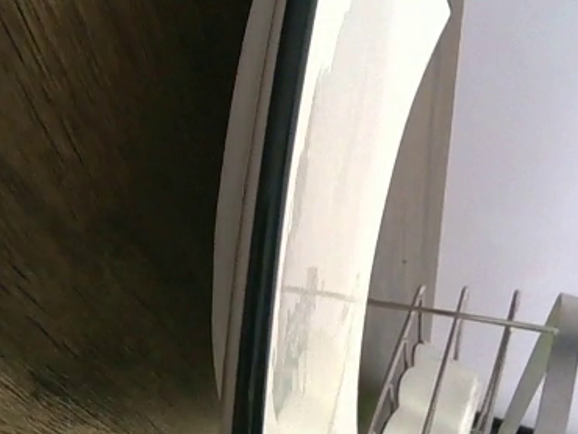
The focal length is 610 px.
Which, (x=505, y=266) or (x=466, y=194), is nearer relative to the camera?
(x=466, y=194)

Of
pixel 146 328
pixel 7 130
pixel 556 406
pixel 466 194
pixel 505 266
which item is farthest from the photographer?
pixel 505 266

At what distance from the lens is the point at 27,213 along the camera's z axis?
0.092 metres

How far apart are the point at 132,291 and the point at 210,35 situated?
5.8cm

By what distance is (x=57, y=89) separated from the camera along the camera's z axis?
94mm

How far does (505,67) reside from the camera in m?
0.518

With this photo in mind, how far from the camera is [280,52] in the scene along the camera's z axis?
75 mm

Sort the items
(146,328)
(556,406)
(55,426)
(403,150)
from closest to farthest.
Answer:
1. (55,426)
2. (146,328)
3. (556,406)
4. (403,150)

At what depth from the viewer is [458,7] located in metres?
0.466

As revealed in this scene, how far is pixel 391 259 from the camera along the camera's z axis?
0.421m

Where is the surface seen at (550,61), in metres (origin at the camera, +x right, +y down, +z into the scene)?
(0.199, -0.118, 0.500)

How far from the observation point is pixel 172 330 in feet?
0.471

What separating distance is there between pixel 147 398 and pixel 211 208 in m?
0.049

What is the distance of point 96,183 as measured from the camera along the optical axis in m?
0.107

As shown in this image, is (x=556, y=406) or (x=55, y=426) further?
(x=556, y=406)

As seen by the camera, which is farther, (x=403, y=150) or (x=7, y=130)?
(x=403, y=150)

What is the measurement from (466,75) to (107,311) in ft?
1.562

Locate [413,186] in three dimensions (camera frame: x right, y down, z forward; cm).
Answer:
(8.5, -2.0, 44.0)

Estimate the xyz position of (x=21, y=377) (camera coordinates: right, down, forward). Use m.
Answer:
(-0.045, 0.027, 0.096)

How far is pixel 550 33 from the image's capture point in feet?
1.582

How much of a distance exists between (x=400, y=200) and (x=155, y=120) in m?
0.300

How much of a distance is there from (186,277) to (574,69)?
445 mm

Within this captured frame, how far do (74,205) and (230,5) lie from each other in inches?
2.54
